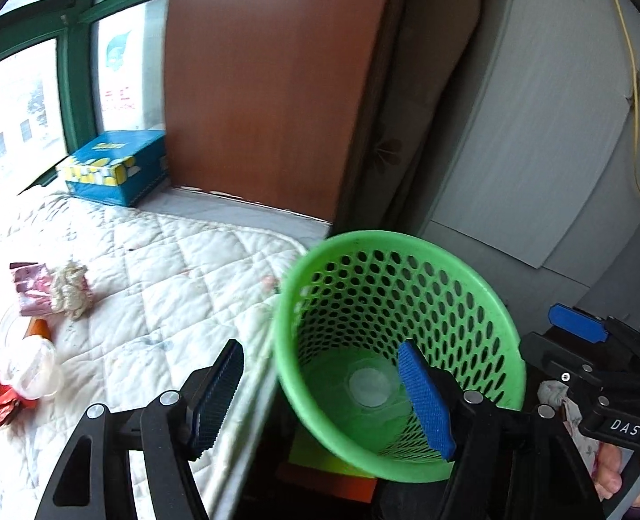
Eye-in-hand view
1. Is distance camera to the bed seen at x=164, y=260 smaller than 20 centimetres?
No
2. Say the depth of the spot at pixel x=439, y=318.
34.8 centimetres
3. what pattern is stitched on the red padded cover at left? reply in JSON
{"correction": "the padded cover is white, not red", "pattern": "quilted diamonds"}
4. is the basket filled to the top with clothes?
No, it looks empty.
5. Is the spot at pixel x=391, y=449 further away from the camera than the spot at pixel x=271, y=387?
Yes
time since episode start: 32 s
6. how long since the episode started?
It has been 32 s since the episode started.
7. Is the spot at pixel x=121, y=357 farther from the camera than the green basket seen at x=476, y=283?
No
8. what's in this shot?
A green plastic basket with holes sits beside a white quilted surface holding a few small items, with a blue box by the window and black gripper jaws in the foreground.
